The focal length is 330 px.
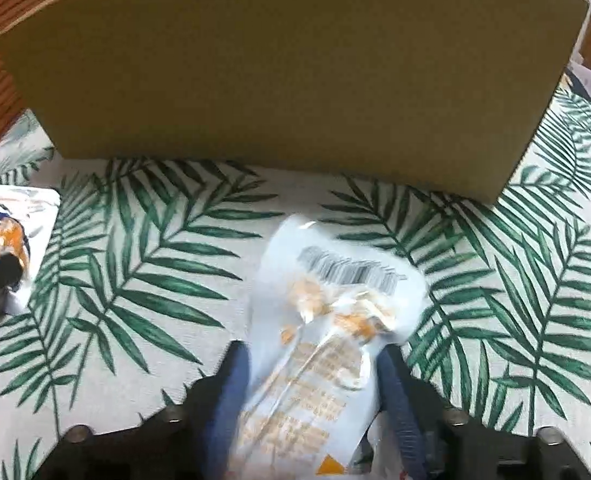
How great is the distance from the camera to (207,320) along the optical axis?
0.14 meters

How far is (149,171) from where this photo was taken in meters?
0.19

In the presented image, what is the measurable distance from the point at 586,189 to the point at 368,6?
19.8 centimetres

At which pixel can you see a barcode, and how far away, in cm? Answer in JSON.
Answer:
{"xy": [338, 277], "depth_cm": 12.6}

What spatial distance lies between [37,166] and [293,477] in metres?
0.30

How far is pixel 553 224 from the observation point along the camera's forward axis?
152mm

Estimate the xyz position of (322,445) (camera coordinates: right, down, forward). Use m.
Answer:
(0.008, 0.064, 0.090)

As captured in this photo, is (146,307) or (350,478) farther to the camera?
(146,307)

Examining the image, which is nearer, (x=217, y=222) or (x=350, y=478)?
(x=350, y=478)

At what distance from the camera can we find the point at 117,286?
0.15 m

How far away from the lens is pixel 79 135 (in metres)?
0.19

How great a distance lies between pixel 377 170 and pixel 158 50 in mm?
123

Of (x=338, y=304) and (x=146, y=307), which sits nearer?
(x=338, y=304)

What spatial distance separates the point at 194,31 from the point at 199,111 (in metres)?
0.05

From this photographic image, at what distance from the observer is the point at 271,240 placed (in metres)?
0.15

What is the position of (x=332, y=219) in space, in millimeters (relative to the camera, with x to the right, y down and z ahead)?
(18, -10, 161)

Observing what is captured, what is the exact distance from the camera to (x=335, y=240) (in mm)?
152

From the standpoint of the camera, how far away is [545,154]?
0.19 metres

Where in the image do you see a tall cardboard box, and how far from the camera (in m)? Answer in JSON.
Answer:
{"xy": [289, 55], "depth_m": 0.120}
